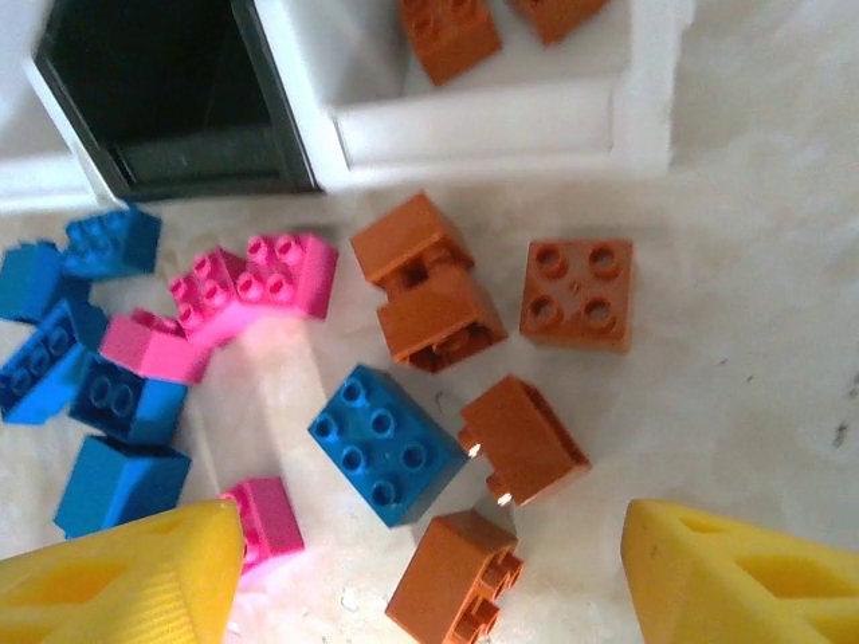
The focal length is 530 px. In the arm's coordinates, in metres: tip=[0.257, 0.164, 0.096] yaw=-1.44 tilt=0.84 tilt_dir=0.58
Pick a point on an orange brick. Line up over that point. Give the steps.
Orange brick: at (577, 301)
Spot straight below the gripper: (529, 510)
Error right in the image ≈ 0.018 m
Error up in the image ≈ 0.059 m
Image right, in the arm's axes = (cos(yaw), sin(yaw)) = (cos(-1.44), sin(-1.44)) = (0.130, -0.991)
Image up, in the arm's axes = (-sin(yaw), cos(yaw)) = (0.991, 0.130)
Move = error right × image right + error up × image up = 0.018 × (0.130, -0.991) + 0.059 × (0.991, 0.130) = (0.061, -0.010) m
Target = tip + move = (0.257, 0.164) + (0.061, -0.010) = (0.318, 0.154) m
Distance to move = √(0.061² + (-0.010)²) = 0.062 m
Already lined up (within 0.02 m)? 0.062 ≥ 0.02, so no
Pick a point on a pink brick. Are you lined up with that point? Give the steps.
Pink brick: at (287, 278)
Spot straight below the gripper: (529, 510)
Error right in the image ≈ -0.091 m
Error up in the image ≈ 0.084 m
Image right, in the arm's axes = (cos(yaw), sin(yaw)) = (cos(-1.44), sin(-1.44)) = (0.130, -0.991)
Image up, in the arm's axes = (-sin(yaw), cos(yaw)) = (0.991, 0.130)
Move = error right × image right + error up × image up = -0.091 × (0.130, -0.991) + 0.084 × (0.991, 0.130) = (0.071, 0.101) m
Target = tip + move = (0.257, 0.164) + (0.071, 0.101) = (0.328, 0.265) m
Distance to move = √(0.071² + 0.101²) = 0.123 m
Lined up (within 0.02 m)? 0.123 ≥ 0.02, so no
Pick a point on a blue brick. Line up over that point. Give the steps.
Blue brick: at (395, 455)
Spot straight below the gripper: (529, 510)
Error right in the image ≈ -0.044 m
Error up in the image ≈ 0.016 m
Image right, in the arm's axes = (cos(yaw), sin(yaw)) = (cos(-1.44), sin(-1.44)) = (0.130, -0.991)
Image up, in the arm's axes = (-sin(yaw), cos(yaw)) = (0.991, 0.130)
Move = error right × image right + error up × image up = -0.044 × (0.130, -0.991) + 0.016 × (0.991, 0.130) = (0.010, 0.046) m
Target = tip + move = (0.257, 0.164) + (0.010, 0.046) = (0.267, 0.210) m
Distance to move = √(0.010² + 0.046²) = 0.047 m
Already lined up (within 0.02 m)? 0.047 ≥ 0.02, so no
